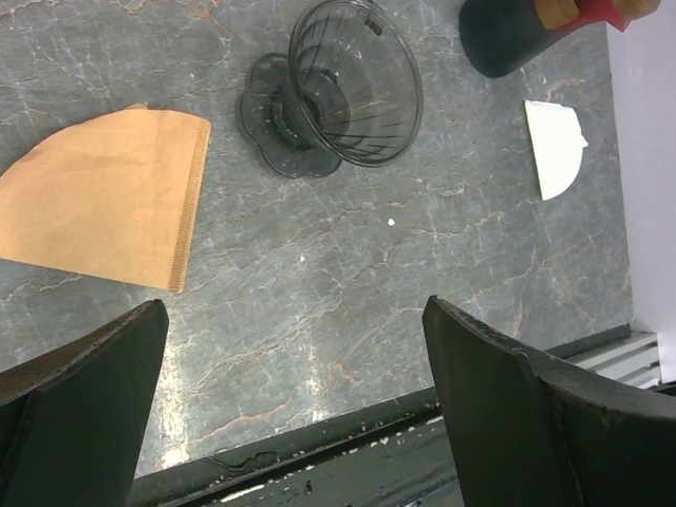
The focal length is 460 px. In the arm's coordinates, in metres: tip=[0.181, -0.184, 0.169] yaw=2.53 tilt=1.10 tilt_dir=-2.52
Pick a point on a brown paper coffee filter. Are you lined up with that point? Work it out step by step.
Brown paper coffee filter: at (87, 211)
Spot straight below the gripper: (156, 309)
Gap right in the picture ≈ -0.043 m
Gap up in the picture ≈ 0.056 m
Picture right, in the arm's axes = (cos(yaw), sin(yaw)) = (cos(2.53), sin(2.53)) = (-0.819, 0.574)
Picture up, in the arm's axes = (-sin(yaw), cos(yaw)) = (-0.574, -0.819)
Move = gap right × picture right + gap up × picture up = -0.043 × (-0.819, 0.574) + 0.056 × (-0.574, -0.819) = (0.003, -0.071) m
Target = tip + move = (0.181, -0.184) + (0.003, -0.071) = (0.184, -0.255) m
Length of the move = √(0.003² + (-0.071)²) = 0.071 m
Lined up (within 0.02 m)? 0.071 ≥ 0.02, so no
